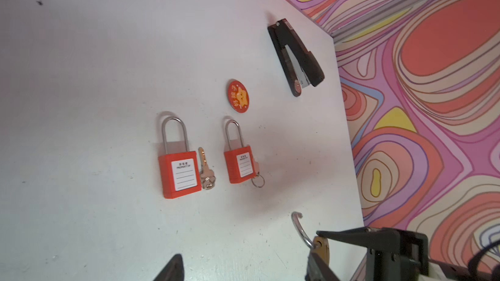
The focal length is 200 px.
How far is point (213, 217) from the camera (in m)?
0.274
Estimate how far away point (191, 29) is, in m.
0.289
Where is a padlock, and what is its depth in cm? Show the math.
Pixel: (180, 169)
Opposite edges: (170, 116), (183, 195)
Apparent size = sqrt((183 - 170)^2 + (195 - 116)^2) = 80 px
Actual size ≈ 9.1 cm
Distance from the camera = focal length * actual size / apparent size = 200 * 9.1 / 80 = 22.8 cm
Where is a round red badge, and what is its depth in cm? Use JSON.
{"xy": [238, 96], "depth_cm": 33.1}
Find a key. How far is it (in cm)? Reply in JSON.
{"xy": [208, 176], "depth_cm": 27.1}
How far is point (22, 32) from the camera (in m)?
0.167
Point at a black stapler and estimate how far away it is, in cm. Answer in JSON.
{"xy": [301, 67], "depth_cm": 44.0}
